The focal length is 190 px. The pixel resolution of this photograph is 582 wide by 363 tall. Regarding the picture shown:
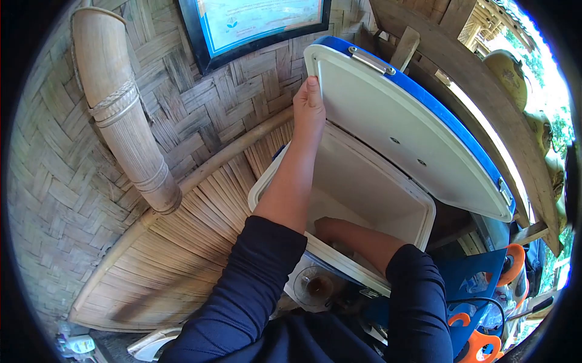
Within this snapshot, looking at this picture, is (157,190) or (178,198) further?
(178,198)

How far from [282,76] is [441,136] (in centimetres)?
38.7

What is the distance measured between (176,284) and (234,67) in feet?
2.620

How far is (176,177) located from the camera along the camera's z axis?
14.89 inches

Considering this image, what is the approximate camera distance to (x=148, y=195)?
26.7 cm

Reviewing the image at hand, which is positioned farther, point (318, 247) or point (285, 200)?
point (318, 247)

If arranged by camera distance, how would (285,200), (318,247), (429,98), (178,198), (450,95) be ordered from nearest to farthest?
1. (429,98)
2. (285,200)
3. (318,247)
4. (178,198)
5. (450,95)

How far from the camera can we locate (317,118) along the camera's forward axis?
270mm

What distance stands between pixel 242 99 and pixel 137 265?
60.8cm

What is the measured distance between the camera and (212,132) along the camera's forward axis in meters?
0.378

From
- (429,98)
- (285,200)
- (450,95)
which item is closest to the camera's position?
(429,98)

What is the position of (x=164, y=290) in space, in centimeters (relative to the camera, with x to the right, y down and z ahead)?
(-54.3, 43.9, 55.2)

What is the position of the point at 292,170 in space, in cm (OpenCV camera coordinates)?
(-0.2, -2.3, 26.4)

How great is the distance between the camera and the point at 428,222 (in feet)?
1.111

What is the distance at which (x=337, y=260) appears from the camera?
297 millimetres

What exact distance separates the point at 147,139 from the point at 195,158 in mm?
179

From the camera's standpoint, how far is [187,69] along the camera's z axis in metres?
0.236

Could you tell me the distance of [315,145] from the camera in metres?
0.287

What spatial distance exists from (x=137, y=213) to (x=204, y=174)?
206 mm

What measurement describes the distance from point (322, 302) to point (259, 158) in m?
0.504

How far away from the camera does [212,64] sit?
0.833 ft

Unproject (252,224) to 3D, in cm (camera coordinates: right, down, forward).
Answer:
(-6.0, 5.4, 26.1)
